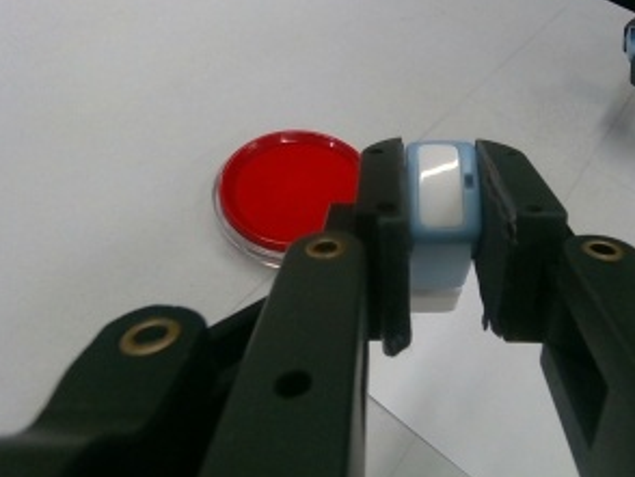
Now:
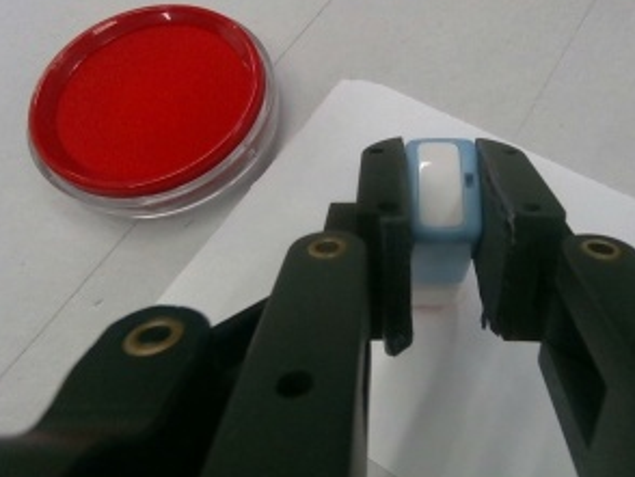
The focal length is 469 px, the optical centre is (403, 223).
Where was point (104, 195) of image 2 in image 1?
[270, 246]
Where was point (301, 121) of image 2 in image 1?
hidden
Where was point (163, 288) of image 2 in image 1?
hidden
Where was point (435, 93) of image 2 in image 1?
hidden
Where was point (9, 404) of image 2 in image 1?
hidden
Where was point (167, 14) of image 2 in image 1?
[314, 137]
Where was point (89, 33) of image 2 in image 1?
[262, 139]
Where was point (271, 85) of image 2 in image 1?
hidden
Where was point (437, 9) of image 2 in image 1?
hidden
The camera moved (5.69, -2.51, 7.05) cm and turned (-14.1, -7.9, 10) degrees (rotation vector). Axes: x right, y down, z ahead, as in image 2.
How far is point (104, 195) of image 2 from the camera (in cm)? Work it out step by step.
In image 1: (270, 246)
Lens distortion: small
Corrected for the turn = (270, 246) rotated by (14.1, 7.9, -10) degrees = (332, 148)
Parallax in x = 332 - 104 = 228 px
Pixels from centre = 332 - 403 = -71 px
Depth = (focal length · move right - pixels from centre · move ahead) / parallax = (469 · 5.69 - (-71) · 7.05) / 228 = (2668.61 - (-500.55)) / 228 = 3169.16 / 228 = 13.9 cm
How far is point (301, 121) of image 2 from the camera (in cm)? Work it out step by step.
In image 1: hidden, so can't triangulate
Estimated depth ≈ 16.3 cm
